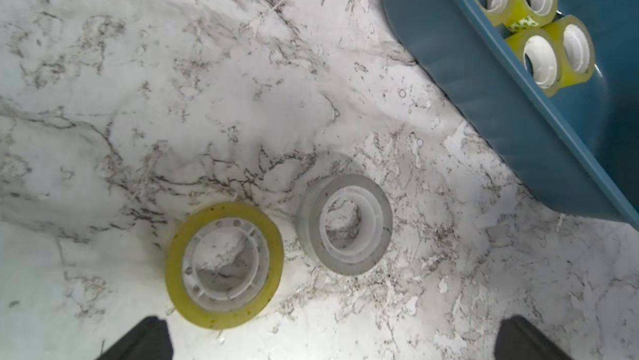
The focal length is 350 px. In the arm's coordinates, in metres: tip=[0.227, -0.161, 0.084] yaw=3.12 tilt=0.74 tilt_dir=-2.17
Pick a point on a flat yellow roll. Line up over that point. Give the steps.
Flat yellow roll: pixel (224, 265)
Where the gripper would land: (265, 281)
Error right in the image ≈ -0.014 m
Error up in the image ≈ 0.005 m
Image right, in the arm's axes = (cos(yaw), sin(yaw)) = (cos(3.12), sin(3.12)) = (-1.000, 0.022)
Image up, in the arm's axes = (-sin(yaw), cos(yaw)) = (-0.022, -1.000)
Move = error right × image right + error up × image up = -0.014 × (-1.000, 0.022) + 0.005 × (-0.022, -1.000) = (0.014, -0.005) m
Target = tip + move = (0.227, -0.161) + (0.014, -0.005) = (0.241, -0.166) m
Distance to move = √(0.014² + (-0.005)²) = 0.015 m
Lined up to begin with (within 0.02 m)? 0.015 < 0.02, so yes
